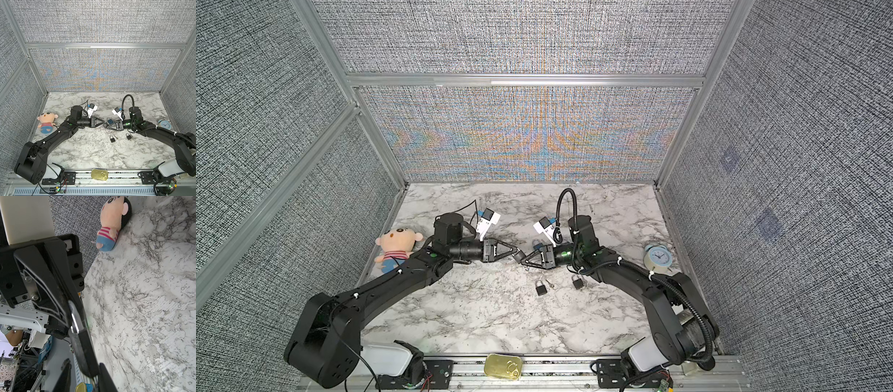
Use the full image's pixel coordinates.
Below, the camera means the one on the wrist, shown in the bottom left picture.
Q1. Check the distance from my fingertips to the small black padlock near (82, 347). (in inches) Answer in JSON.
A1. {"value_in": 1.1}

